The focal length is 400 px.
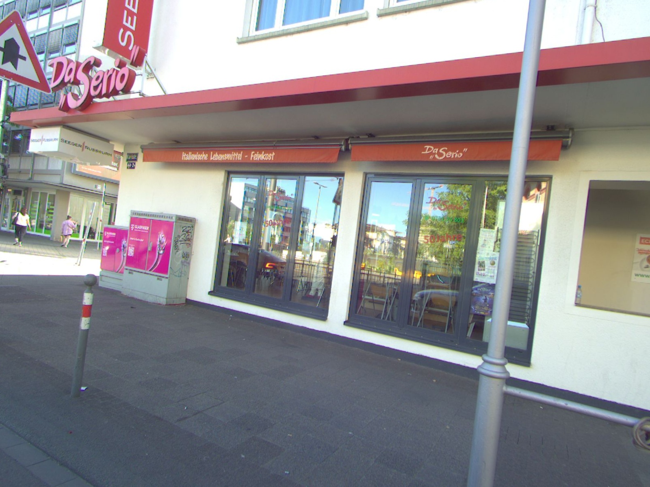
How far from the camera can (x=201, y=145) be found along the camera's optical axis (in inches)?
305

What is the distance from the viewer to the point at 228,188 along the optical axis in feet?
26.1

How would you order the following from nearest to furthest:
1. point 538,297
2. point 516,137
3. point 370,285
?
point 516,137 → point 538,297 → point 370,285

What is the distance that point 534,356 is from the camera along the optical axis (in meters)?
5.06

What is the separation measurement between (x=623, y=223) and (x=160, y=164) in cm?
886

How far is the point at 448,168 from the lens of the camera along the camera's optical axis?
581cm

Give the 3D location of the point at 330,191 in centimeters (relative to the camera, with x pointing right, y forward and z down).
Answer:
(21, 1543, -191)

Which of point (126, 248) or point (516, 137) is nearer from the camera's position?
point (516, 137)

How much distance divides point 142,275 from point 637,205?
8.91 m

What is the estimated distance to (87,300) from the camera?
749 centimetres

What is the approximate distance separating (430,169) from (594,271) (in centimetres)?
328

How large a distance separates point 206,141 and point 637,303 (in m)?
8.07

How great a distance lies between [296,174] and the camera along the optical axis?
714 centimetres

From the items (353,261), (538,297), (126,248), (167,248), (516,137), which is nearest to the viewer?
(516,137)

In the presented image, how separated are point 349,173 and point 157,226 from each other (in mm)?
4125

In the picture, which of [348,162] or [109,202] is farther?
[109,202]

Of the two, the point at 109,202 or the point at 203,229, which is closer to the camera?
the point at 203,229

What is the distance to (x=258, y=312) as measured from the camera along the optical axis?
7.28 meters

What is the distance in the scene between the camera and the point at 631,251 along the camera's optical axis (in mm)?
6314

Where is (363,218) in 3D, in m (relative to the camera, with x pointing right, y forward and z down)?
(0.62, 6.45, -0.39)

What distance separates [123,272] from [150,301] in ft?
4.15

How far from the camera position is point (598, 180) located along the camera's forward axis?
4.92 metres

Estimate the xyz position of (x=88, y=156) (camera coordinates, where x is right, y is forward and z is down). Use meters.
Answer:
(-5.31, 9.05, -1.89)
